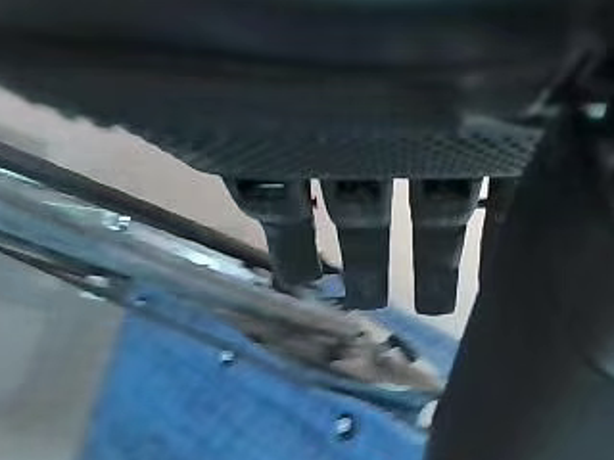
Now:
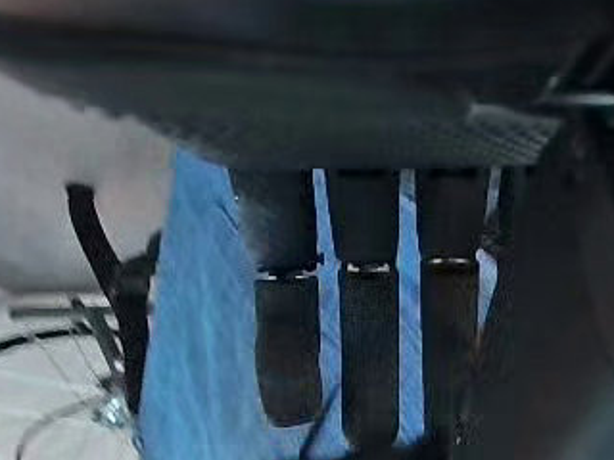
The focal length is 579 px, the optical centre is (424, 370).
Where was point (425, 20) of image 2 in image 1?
on the gripper
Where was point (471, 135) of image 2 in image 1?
on the gripper
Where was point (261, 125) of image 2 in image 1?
on the gripper
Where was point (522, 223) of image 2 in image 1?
on the gripper
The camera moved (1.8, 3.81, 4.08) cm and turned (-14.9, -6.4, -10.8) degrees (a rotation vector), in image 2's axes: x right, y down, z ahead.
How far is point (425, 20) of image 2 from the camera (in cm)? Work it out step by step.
In image 1: it moves with the camera, so can't triangulate
Depth by eye ~ 4.5 cm
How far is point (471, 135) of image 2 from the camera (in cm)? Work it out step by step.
In image 1: it moves with the camera, so can't triangulate
Depth by eye ~ 6.2 cm
